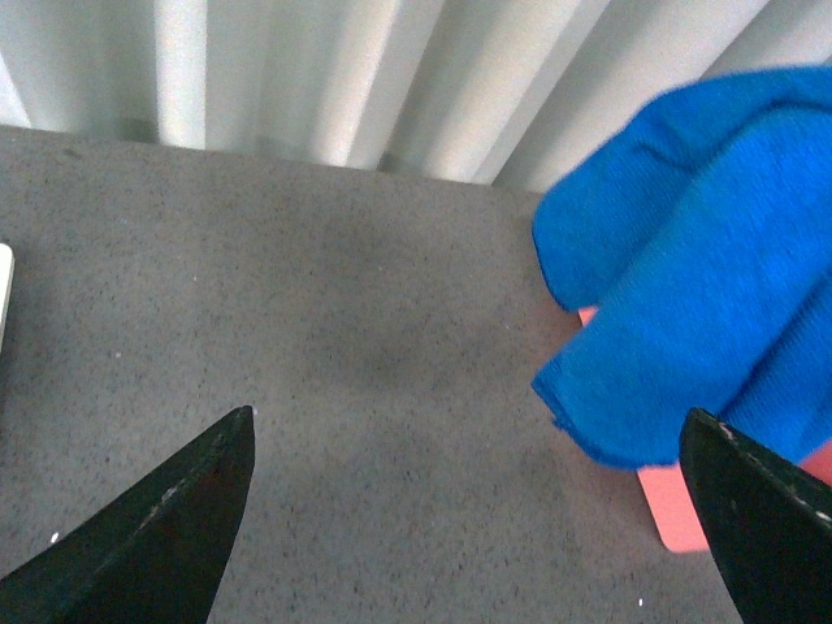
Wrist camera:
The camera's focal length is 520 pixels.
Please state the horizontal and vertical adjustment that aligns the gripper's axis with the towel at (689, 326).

Right by 9.8 cm, down by 3.3 cm.

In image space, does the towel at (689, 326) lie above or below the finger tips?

Above.

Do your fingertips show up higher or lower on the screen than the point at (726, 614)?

Higher.

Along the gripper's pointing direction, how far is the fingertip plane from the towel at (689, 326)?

Approximately 9.5 cm.

